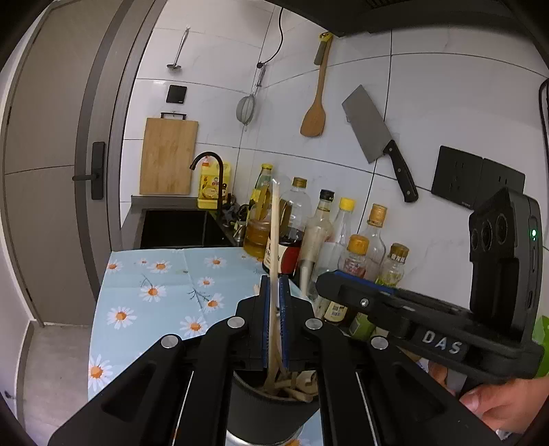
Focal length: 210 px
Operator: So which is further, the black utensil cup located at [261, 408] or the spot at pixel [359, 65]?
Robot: the spot at pixel [359, 65]
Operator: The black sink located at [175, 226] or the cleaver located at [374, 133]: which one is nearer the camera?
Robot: the cleaver
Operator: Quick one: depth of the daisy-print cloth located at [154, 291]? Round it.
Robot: ~0.39 m
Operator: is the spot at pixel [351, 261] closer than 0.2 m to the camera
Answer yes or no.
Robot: no
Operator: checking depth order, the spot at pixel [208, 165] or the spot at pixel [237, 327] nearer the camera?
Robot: the spot at pixel [237, 327]
